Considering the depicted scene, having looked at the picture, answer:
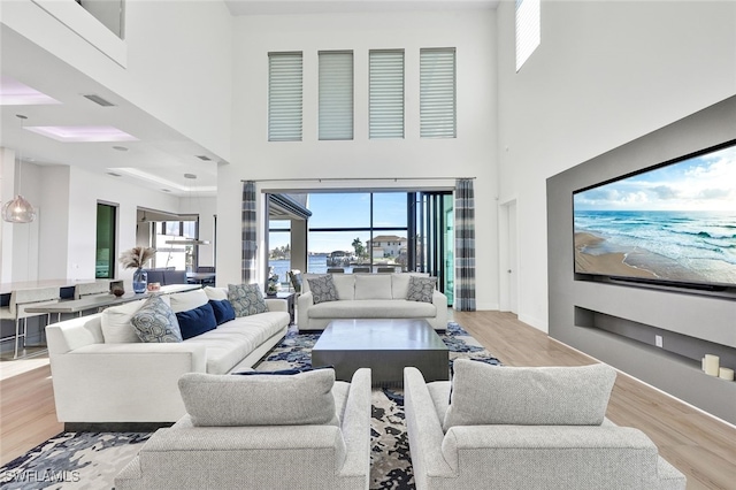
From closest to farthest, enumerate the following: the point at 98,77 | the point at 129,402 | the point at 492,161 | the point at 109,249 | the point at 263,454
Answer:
the point at 263,454 → the point at 129,402 → the point at 98,77 → the point at 492,161 → the point at 109,249

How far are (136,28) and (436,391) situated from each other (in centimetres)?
522

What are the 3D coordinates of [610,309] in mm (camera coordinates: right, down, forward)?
(2427, 652, 3736)

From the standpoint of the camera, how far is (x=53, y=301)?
15.0ft

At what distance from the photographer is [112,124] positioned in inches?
201

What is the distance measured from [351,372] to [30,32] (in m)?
3.81

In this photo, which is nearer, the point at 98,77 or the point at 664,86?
the point at 664,86

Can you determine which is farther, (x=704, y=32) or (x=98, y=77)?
(x=98, y=77)

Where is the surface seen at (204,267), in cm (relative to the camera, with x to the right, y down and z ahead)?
(-463, 63, 1053)

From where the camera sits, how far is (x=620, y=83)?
3662mm

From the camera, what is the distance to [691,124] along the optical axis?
2.79 m

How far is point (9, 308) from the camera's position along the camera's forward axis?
412cm

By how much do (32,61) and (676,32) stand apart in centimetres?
551

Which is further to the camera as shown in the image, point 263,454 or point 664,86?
point 664,86

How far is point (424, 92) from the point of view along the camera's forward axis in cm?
748

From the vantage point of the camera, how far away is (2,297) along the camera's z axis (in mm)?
4254

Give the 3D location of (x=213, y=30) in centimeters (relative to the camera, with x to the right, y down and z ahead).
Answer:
(-273, -378, 657)

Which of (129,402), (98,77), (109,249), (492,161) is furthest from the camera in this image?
(109,249)

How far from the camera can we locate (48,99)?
4.41 metres

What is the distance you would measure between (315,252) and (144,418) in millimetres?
8498

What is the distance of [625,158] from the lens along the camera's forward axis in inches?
139

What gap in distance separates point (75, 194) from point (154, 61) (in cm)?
456

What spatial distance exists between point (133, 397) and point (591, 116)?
16.2 feet
